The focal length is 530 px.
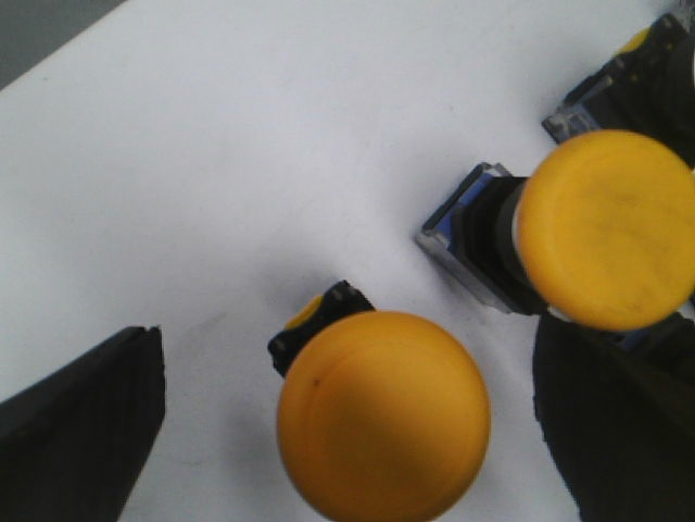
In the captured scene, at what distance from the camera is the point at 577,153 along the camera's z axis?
0.10 m

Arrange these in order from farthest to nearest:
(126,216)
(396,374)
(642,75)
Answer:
(126,216), (642,75), (396,374)

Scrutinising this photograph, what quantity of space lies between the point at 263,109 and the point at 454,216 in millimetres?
69

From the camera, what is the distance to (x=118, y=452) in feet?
0.30

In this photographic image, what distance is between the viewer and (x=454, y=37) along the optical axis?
179 millimetres

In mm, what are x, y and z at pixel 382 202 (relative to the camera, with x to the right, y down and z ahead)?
(11, -11, 173)

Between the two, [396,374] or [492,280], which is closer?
[396,374]

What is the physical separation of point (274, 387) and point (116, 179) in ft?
0.26

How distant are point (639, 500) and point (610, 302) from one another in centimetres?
3.4

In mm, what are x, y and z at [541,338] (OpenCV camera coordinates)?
(41, 22, 114)

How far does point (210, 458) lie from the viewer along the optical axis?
0.16 metres

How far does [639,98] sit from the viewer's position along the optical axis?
5.56 inches

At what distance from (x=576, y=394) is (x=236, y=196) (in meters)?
0.11

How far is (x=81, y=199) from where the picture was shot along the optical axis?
0.16 meters

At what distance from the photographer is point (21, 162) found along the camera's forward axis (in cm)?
15.9

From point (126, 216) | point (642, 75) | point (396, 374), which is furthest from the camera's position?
point (126, 216)

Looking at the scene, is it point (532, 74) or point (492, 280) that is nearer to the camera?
point (492, 280)

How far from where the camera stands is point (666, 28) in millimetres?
143

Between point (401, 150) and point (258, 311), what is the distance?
0.07 meters

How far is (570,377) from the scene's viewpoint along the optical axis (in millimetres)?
101

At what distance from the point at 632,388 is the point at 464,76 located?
122 mm

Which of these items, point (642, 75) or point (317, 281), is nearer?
point (642, 75)

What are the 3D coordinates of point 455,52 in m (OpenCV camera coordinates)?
(0.036, -0.061, 0.178)
